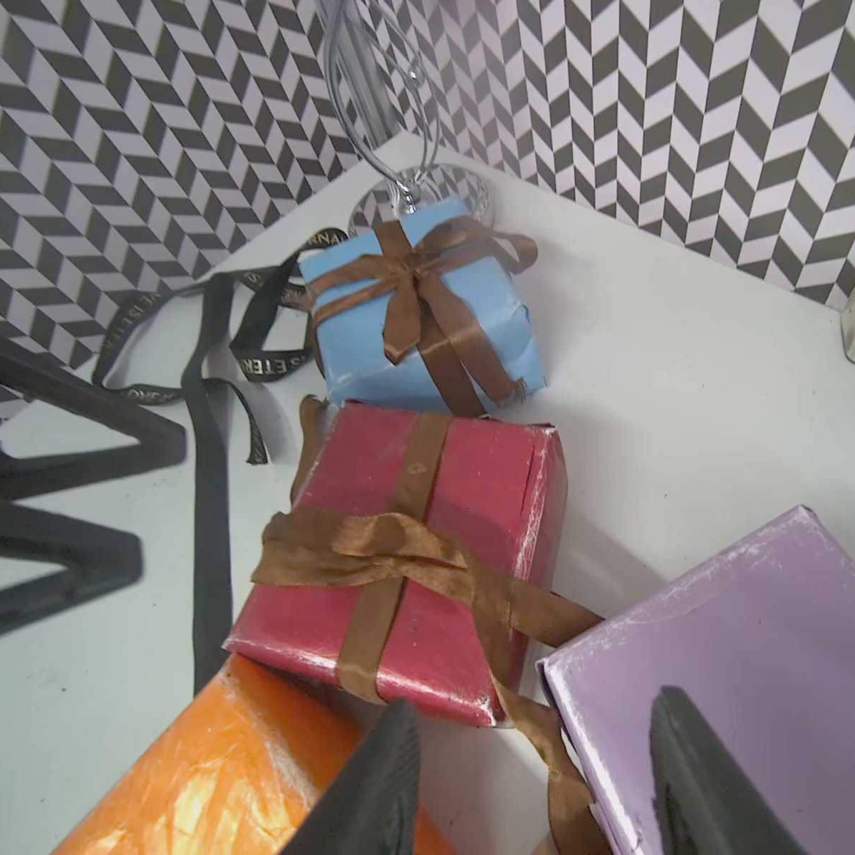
Question: What's the remaining forward stroke to the dark red box at pixel (496, 506) (cm)? Number only.
Answer: 13.4

Question: How much distance separates the camera from the light blue box at pixel (363, 378) (cm)? Number only.
Answer: 29.9

Question: Forward distance along the tool axis, fingertips to the brown ribbon at pixel (429, 318) (cm)? Number only.
Answer: 24.6

Question: Relative to the gripper, how far over to the left or right is the dark red box at pixel (496, 506) (cm)? Number only. Use signs: + is right.
Answer: -0.6

